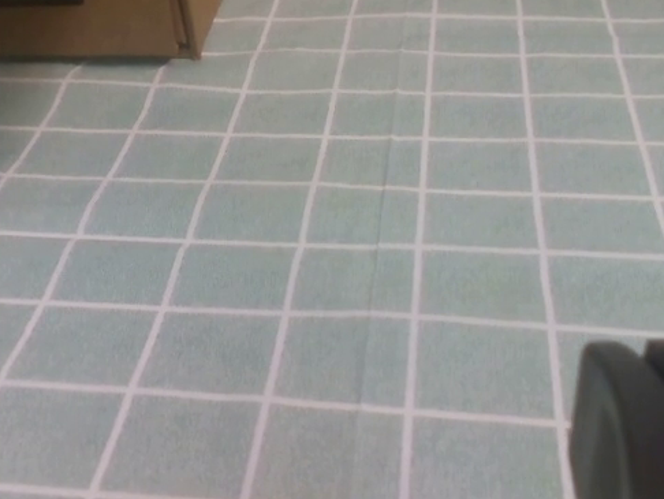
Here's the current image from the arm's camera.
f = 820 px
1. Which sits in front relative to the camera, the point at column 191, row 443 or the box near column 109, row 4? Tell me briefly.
Should be the point at column 191, row 443.
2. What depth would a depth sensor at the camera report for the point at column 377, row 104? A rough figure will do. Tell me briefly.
The camera is 41 centimetres from the point at column 377, row 104.
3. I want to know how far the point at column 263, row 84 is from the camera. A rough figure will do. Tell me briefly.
Estimated at 43 centimetres.
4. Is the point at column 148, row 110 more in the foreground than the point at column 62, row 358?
no
